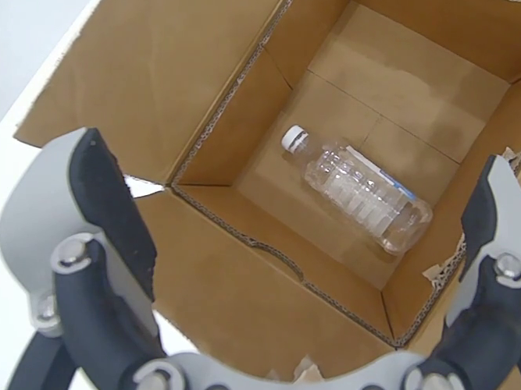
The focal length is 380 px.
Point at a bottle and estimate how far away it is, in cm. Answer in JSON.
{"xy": [360, 189], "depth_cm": 40.4}
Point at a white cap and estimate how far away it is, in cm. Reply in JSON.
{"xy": [294, 132], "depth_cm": 42.8}
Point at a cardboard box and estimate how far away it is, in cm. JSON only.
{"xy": [422, 21], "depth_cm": 43.0}
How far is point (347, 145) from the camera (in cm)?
42.3
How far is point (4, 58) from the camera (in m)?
1.28
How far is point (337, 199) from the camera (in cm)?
42.4
